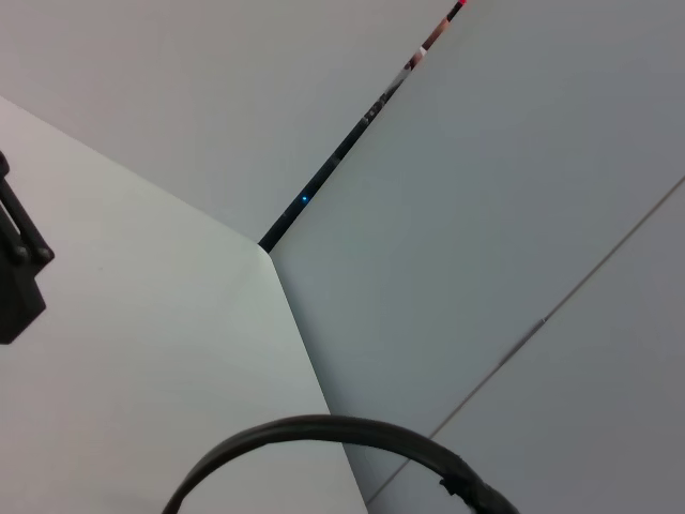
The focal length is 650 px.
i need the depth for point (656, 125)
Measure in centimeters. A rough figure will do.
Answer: Maybe 48 cm.
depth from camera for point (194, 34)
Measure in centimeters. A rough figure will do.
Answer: I'd estimate 67 cm.
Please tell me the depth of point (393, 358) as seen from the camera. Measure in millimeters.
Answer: It's about 593 mm away.
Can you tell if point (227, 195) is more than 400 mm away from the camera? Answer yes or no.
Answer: yes
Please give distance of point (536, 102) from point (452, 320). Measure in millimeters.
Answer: About 214 mm apart.
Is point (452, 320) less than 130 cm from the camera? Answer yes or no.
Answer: yes
